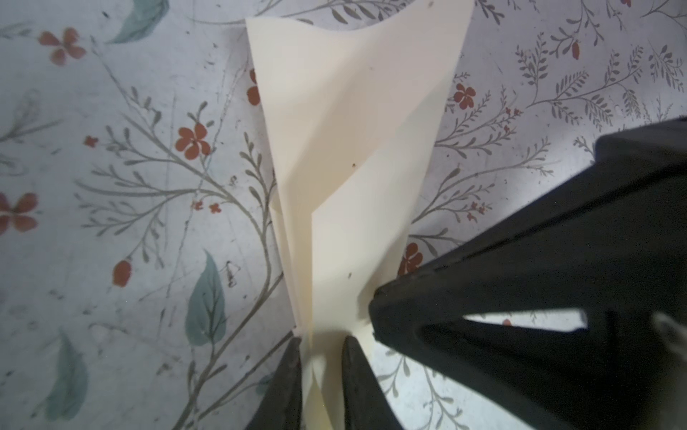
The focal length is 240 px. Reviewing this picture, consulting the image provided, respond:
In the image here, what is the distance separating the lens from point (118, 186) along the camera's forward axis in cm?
8.5

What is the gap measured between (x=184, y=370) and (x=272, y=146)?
85mm

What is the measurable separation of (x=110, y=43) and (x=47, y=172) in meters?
0.048

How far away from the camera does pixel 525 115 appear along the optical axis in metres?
0.142

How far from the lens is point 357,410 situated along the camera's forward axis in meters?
0.063

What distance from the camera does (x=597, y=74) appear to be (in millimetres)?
163

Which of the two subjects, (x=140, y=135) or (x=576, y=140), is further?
(x=576, y=140)

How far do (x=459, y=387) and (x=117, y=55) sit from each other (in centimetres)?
19.9

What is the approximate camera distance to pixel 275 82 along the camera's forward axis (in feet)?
0.328

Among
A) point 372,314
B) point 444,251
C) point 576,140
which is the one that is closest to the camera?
point 372,314

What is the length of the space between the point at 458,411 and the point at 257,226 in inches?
5.08

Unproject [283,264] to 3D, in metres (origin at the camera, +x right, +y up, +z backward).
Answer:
(-0.016, -0.020, -0.099)

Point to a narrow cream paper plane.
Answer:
(349,130)

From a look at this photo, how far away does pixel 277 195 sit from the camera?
100 millimetres

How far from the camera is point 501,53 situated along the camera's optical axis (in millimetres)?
140

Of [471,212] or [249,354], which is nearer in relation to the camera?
[249,354]

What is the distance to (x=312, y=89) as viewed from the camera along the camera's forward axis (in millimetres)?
104

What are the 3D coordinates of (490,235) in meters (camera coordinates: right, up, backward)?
(0.047, -0.006, -0.067)
